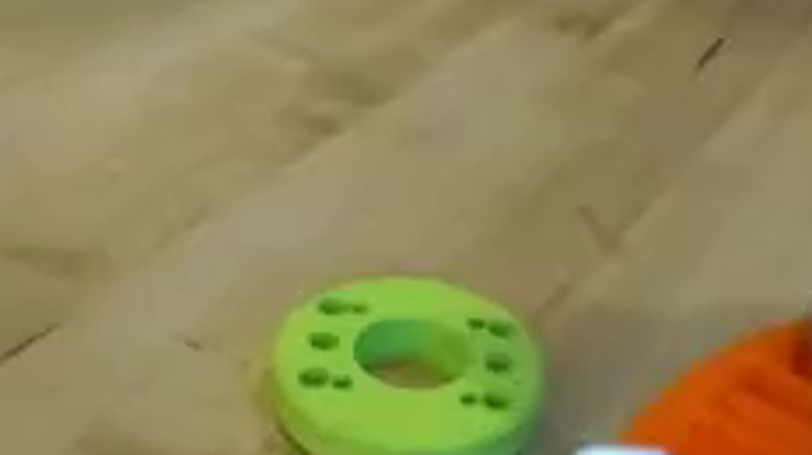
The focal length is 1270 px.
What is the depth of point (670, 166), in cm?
58.6
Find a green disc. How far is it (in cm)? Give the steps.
Location: (407, 365)
Edge pixels: (274, 381), (540, 381)
Size in the image = 540 - 274 = 266 px
Real size: about 8.5 cm
Distance from the camera = focal length * real size / size in the image = 1270 * 8.5 / 266 = 40.6 cm
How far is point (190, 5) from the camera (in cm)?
65.9
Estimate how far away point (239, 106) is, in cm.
57.9
